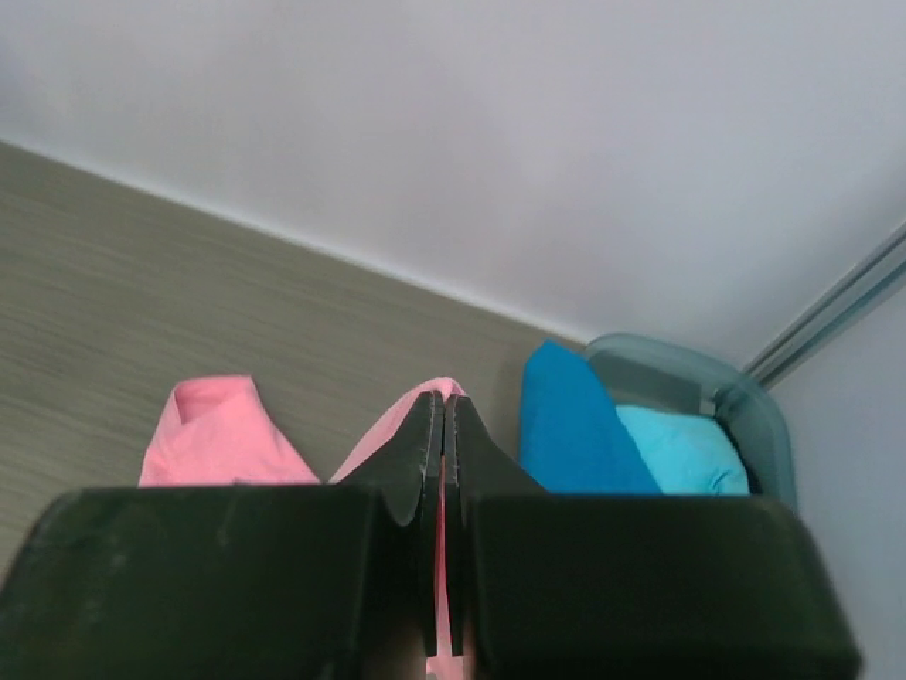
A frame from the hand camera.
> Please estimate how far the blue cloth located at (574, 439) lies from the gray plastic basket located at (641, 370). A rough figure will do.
0.23 metres.
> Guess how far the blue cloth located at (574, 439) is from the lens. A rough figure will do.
0.52 metres.
